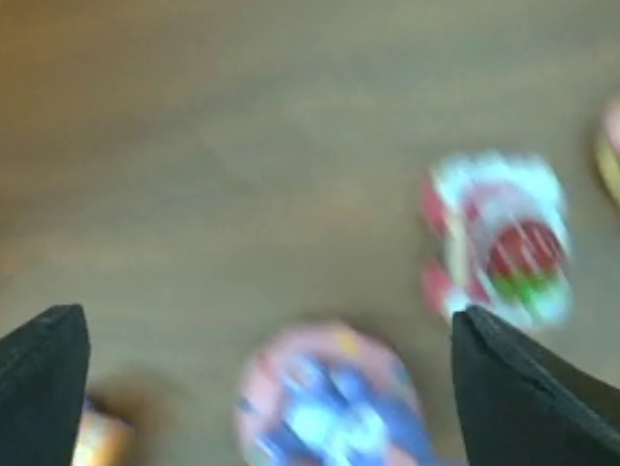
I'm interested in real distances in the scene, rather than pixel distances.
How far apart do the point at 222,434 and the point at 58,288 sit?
0.080 meters

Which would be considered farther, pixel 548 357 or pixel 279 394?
pixel 279 394

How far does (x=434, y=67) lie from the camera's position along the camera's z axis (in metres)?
0.292

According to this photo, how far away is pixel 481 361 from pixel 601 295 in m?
0.175

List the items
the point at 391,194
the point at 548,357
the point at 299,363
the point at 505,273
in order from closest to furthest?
the point at 548,357, the point at 505,273, the point at 299,363, the point at 391,194

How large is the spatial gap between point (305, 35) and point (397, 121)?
44 mm

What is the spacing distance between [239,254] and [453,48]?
103 mm

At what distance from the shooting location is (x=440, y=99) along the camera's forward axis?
0.957 ft

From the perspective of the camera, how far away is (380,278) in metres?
0.295

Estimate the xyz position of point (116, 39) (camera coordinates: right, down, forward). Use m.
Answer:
(-0.070, -0.070, 0.304)

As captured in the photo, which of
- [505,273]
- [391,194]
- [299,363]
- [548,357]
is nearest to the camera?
[548,357]

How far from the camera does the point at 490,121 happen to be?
29.0cm

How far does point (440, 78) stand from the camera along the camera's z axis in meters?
0.291

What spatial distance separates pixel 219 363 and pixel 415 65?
0.411ft

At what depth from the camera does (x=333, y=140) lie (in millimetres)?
296

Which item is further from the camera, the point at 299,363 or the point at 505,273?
the point at 299,363

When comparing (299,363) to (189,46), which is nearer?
(299,363)

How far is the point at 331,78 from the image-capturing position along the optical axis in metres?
0.296

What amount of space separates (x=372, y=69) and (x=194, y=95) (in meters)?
0.064

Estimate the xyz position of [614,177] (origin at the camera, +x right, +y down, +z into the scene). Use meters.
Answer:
(0.096, -0.018, 0.270)

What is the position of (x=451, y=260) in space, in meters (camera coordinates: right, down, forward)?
(0.041, 0.008, 0.248)

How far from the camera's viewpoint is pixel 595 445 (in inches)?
3.43

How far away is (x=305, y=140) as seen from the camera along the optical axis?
0.297 meters
